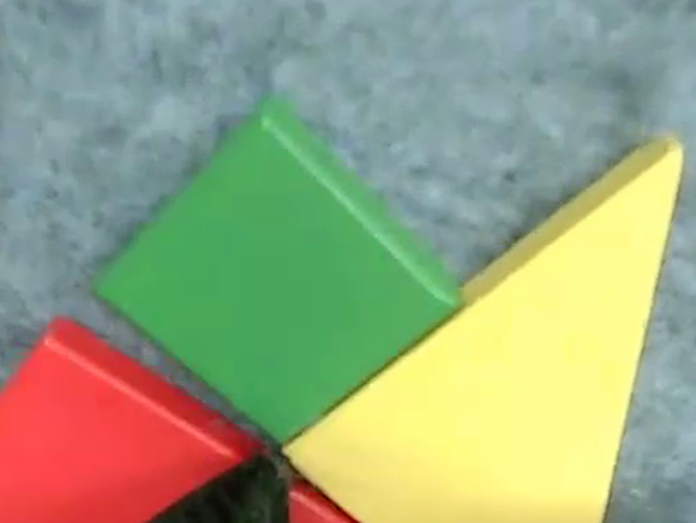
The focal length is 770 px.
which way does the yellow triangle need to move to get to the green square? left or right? left
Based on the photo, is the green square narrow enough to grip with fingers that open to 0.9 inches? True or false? False
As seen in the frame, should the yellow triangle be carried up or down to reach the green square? up
